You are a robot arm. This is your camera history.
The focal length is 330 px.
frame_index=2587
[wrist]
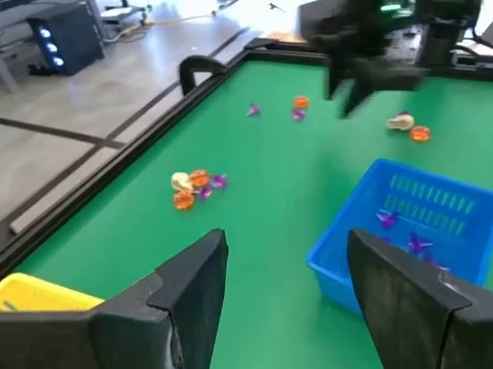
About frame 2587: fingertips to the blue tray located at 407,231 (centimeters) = 26.3
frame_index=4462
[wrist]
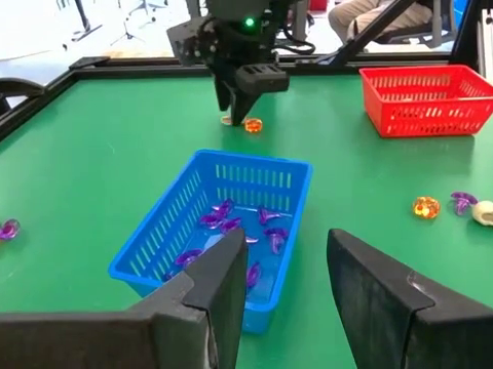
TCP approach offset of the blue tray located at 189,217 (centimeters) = 17.6
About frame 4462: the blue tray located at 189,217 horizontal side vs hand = left
